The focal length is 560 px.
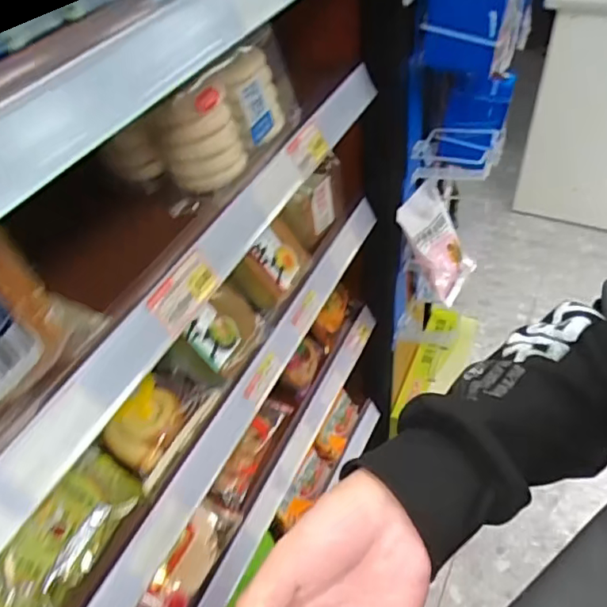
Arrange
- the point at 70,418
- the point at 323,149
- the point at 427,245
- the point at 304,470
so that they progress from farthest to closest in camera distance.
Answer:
the point at 304,470 > the point at 427,245 > the point at 323,149 > the point at 70,418

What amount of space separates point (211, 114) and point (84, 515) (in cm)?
35.2

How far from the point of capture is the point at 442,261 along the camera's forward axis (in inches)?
33.81

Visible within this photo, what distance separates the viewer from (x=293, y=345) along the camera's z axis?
67.0 centimetres

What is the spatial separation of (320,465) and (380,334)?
0.873 ft

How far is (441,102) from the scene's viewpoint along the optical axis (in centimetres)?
74.4

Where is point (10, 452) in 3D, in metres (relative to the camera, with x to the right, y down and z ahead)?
(-0.178, 0.090, 0.343)

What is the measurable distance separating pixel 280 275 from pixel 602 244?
207.1 centimetres

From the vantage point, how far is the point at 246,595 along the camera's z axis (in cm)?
27.3

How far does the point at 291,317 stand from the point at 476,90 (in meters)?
0.377

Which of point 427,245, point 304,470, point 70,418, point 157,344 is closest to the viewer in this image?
point 70,418

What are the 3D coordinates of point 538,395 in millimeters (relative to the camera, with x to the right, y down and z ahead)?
(143, 56, 344)

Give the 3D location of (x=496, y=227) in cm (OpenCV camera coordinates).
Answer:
(80.5, -31.6, 235.0)

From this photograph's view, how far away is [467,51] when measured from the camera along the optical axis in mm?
620

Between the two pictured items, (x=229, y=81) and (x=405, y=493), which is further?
(x=229, y=81)

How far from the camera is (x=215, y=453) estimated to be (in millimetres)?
643

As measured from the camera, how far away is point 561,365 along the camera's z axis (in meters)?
0.358

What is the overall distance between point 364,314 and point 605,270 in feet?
5.533

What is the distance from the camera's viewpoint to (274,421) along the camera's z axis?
2.674ft

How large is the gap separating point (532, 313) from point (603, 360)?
1832 millimetres

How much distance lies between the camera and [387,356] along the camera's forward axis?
3.766 ft

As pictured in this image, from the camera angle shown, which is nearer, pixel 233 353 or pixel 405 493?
pixel 405 493

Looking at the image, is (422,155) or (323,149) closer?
(323,149)
